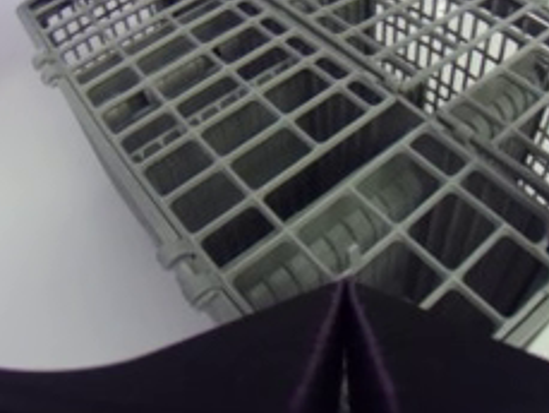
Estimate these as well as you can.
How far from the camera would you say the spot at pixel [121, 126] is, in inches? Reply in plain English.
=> From where the picture was taken, the spot at pixel [121, 126] is about 6.4 inches away.
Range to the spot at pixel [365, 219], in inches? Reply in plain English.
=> Relative to the camera, the spot at pixel [365, 219] sits at a depth of 5.0 inches.
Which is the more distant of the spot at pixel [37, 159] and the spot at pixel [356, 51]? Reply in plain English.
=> Out of the spot at pixel [37, 159] and the spot at pixel [356, 51], the one further from the camera is the spot at pixel [37, 159].
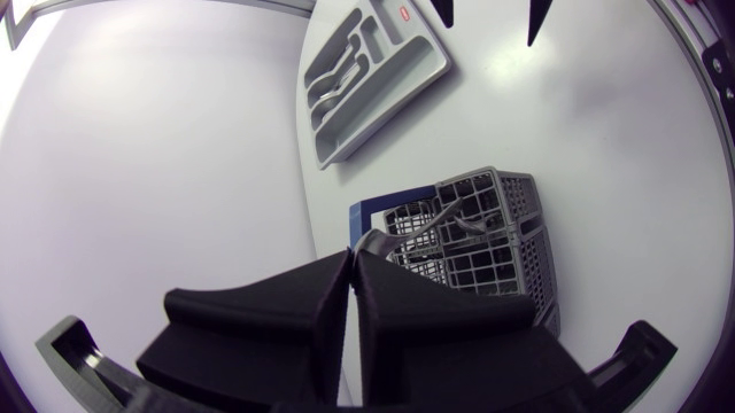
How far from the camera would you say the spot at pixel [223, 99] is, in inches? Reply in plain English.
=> From where the picture was taken, the spot at pixel [223, 99] is about 28.9 inches away.
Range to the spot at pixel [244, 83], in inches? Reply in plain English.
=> Relative to the camera, the spot at pixel [244, 83] sits at a depth of 31.2 inches.
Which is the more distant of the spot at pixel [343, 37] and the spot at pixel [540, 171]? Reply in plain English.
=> Out of the spot at pixel [343, 37] and the spot at pixel [540, 171], the one further from the camera is the spot at pixel [343, 37].
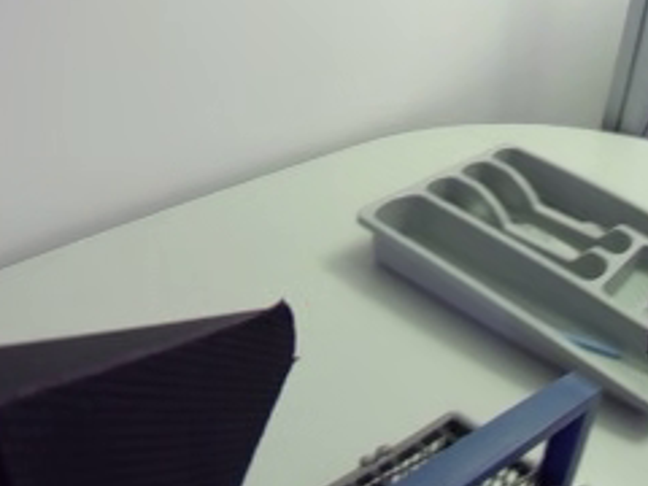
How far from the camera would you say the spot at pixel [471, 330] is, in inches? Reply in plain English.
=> From where the picture was taken, the spot at pixel [471, 330] is about 22.4 inches away.
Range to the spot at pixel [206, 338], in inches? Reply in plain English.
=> Relative to the camera, the spot at pixel [206, 338] sits at a depth of 3.2 inches.
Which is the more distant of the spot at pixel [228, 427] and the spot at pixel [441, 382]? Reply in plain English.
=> Out of the spot at pixel [228, 427] and the spot at pixel [441, 382], the one further from the camera is the spot at pixel [441, 382].
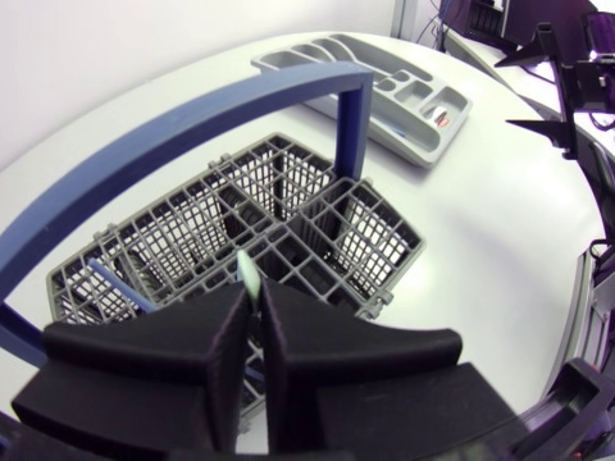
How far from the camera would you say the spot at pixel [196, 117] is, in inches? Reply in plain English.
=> From where the picture was taken, the spot at pixel [196, 117] is about 3.2 inches away.
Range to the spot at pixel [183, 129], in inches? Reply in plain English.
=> Relative to the camera, the spot at pixel [183, 129] sits at a depth of 3.0 inches.
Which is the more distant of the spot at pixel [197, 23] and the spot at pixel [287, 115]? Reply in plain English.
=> Out of the spot at pixel [197, 23] and the spot at pixel [287, 115], the one further from the camera is the spot at pixel [197, 23].
